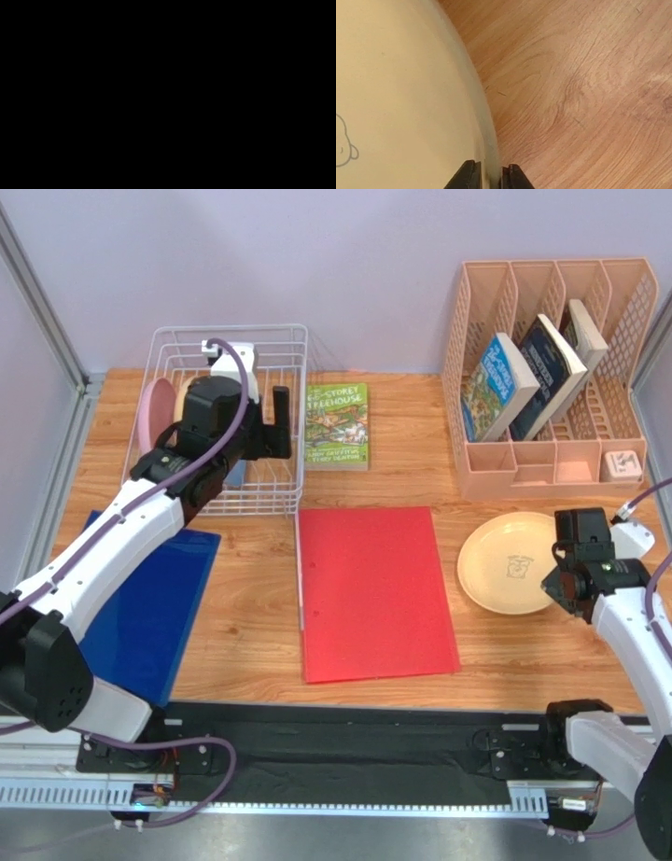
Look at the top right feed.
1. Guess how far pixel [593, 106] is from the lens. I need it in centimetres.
Around 20.3 centimetres.
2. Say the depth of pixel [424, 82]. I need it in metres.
Somewhere near 0.176 metres.
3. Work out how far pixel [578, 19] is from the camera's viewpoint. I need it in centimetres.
19.6 centimetres from the camera.
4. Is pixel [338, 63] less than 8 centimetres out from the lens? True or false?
False.
